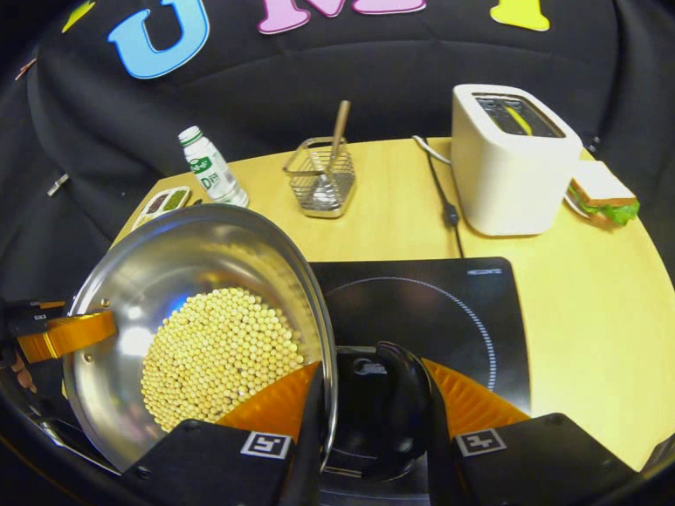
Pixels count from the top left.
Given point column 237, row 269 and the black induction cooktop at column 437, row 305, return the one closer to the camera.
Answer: point column 237, row 269
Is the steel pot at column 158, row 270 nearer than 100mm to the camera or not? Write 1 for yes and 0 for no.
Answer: 0
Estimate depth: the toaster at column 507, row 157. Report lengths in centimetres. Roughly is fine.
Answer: approx. 23cm
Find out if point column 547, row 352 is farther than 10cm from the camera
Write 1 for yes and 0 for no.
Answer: 1
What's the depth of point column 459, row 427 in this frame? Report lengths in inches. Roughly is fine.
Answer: approx. 3in
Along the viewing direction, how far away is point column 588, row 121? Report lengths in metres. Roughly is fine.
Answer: approx. 0.50m
